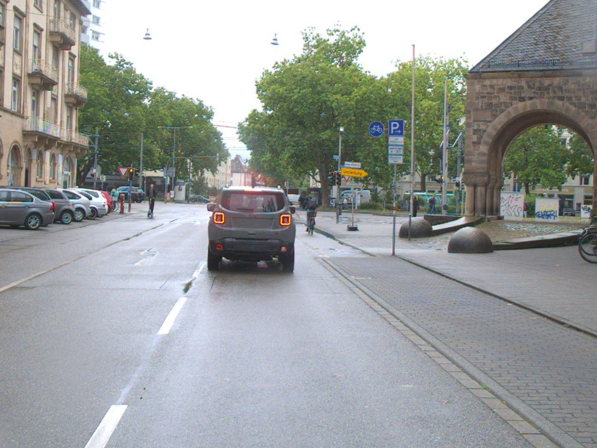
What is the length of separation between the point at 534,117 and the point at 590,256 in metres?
21.2

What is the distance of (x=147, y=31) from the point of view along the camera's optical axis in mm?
39701

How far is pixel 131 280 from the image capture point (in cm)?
1335

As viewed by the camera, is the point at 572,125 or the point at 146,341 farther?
the point at 572,125

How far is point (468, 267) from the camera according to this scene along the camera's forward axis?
17.0 m

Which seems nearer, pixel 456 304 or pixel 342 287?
pixel 456 304

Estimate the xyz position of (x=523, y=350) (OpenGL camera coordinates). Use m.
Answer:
(2.23, -1.19, -7.78)

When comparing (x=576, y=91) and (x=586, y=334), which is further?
(x=576, y=91)

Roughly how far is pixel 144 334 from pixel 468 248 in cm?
1557

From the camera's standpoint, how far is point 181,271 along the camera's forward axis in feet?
48.4

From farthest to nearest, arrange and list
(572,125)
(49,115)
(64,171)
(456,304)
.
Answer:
(64,171), (49,115), (572,125), (456,304)

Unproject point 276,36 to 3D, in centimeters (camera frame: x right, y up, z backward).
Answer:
(-113, 921, -3934)

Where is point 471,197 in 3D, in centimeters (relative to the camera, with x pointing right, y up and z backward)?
(773, 114, -3478)

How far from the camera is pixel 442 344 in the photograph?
8133 millimetres

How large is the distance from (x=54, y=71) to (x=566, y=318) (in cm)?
5224

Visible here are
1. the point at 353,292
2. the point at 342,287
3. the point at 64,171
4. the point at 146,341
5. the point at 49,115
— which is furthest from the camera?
the point at 64,171

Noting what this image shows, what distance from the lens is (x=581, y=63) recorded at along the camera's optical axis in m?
33.1

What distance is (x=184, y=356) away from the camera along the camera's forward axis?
717cm

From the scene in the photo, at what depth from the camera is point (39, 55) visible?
167 feet

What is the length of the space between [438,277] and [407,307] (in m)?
4.70

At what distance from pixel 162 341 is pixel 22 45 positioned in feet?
143

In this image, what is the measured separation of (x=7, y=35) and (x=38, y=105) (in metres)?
7.99

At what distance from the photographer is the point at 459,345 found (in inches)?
312
